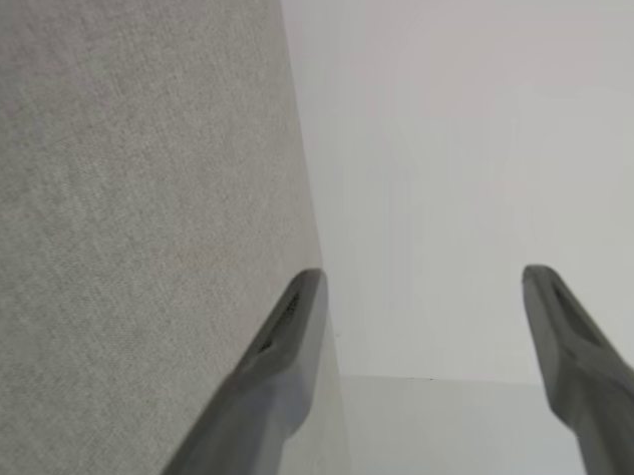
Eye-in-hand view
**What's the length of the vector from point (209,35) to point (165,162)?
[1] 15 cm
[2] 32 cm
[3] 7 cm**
[3] 7 cm

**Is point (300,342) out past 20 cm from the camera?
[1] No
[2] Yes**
[1] No

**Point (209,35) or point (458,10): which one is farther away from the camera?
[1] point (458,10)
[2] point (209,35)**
[1] point (458,10)

